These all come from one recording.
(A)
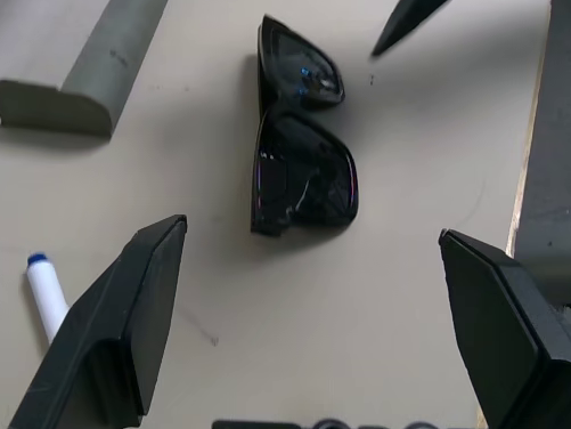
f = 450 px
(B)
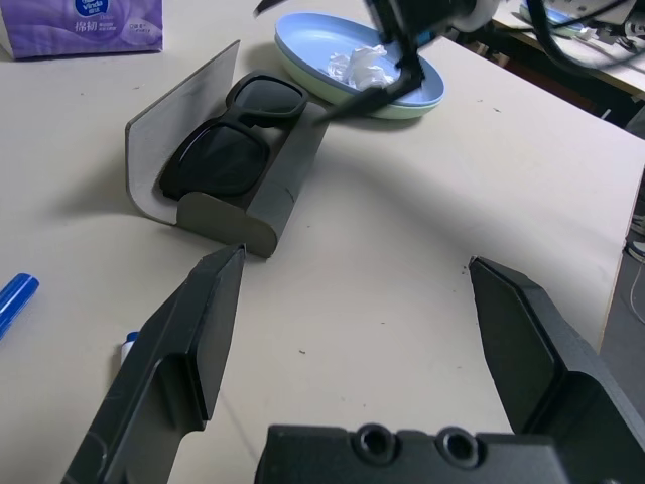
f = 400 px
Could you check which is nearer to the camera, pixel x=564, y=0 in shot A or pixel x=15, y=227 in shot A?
The nearer one is pixel x=15, y=227 in shot A.
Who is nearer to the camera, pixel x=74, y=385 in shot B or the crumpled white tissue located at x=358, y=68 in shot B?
Closer: pixel x=74, y=385 in shot B
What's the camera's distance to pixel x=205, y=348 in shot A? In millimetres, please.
Somewhere near 175 mm.
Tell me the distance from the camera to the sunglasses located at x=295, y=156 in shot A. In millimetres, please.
The camera is 213 mm from the sunglasses located at x=295, y=156 in shot A.
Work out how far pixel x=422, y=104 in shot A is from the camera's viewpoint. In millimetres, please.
About 275 mm from the camera.
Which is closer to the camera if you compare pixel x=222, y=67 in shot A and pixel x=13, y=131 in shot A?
Pixel x=13, y=131 in shot A is closest.
